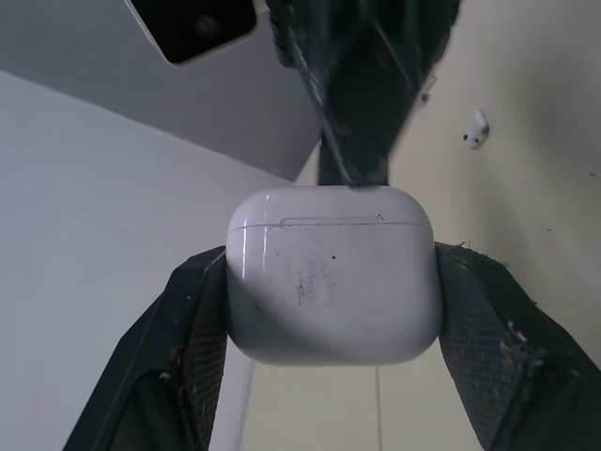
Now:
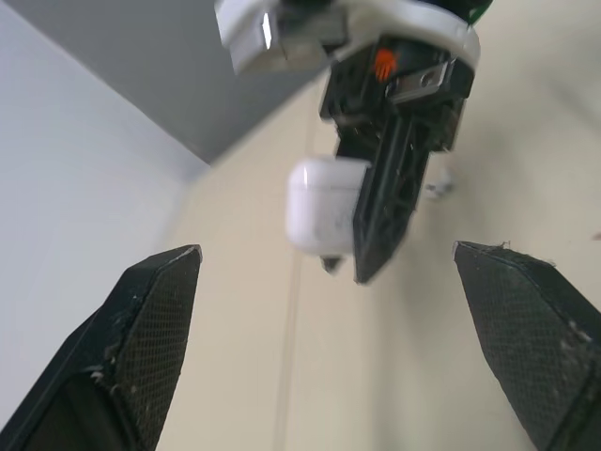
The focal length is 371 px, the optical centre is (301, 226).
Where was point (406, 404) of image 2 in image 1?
hidden
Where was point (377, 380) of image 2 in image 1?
hidden
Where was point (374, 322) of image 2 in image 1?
hidden
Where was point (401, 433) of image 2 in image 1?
hidden
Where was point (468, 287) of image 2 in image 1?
on the gripper
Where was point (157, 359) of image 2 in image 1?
on the gripper
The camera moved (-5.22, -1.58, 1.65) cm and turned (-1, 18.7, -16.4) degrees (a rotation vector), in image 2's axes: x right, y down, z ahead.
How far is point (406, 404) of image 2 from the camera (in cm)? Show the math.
In image 1: hidden, so can't triangulate
Depth by eye ≈ 20.7 cm
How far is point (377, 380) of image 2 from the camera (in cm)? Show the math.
In image 1: hidden, so can't triangulate
Depth by eye ≈ 23.0 cm
